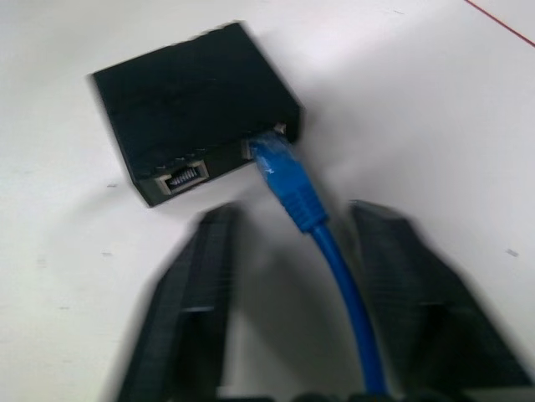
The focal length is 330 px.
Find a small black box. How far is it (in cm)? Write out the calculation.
Pixel: (185, 104)
Endpoints: (118, 141), (280, 79)
Size in pixels = √((280 - 118)² + (141 - 79)²) = 173 px
Physical size ≈ 5.3 cm
Depth = focal length × physical size / size in pixels = 330 × 5.3 / 173 = 10.1 cm
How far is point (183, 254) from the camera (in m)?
0.077
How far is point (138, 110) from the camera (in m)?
0.100
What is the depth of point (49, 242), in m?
0.106
